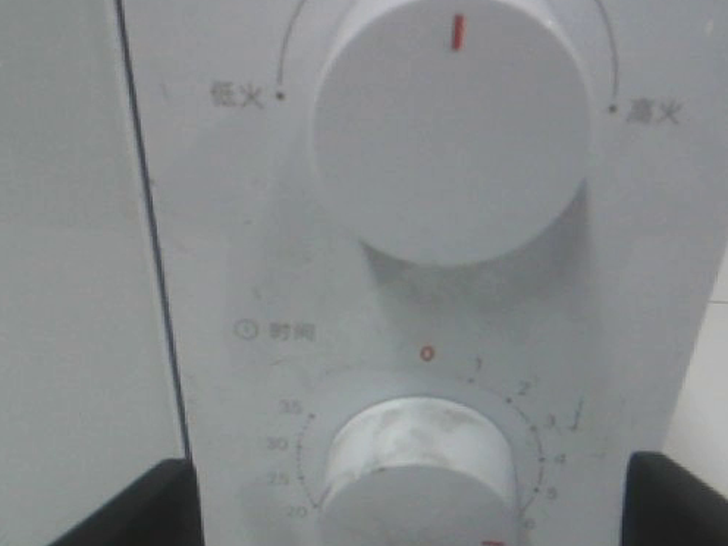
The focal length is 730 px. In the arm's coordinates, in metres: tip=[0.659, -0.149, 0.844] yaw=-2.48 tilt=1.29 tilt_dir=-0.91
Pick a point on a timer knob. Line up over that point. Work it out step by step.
Timer knob: at (419, 507)
Spot straight below the gripper: (409, 528)
Offset right in the image ≈ 0.002 m
Offset up in the image ≈ 0.004 m
Image right, in the arm's axes = (cos(yaw), sin(yaw)) = (cos(-2.48), sin(-2.48)) = (-0.789, -0.614)
Image up, in the arm's axes = (-sin(yaw), cos(yaw)) = (0.614, -0.789)
Move = offset right * image right + offset up * image up = 0.002 * (-0.789, -0.614) + 0.004 * (0.614, -0.789) = (0.001, -0.004) m
New position = tip + move = (0.659, -0.149) + (0.001, -0.004) = (0.660, -0.153) m
Length of the move = sqrt(0.001^2 + (-0.004)^2) = 0.004 m
Lined up already (within 0.02 m)? 0.004 < 0.02, so yes
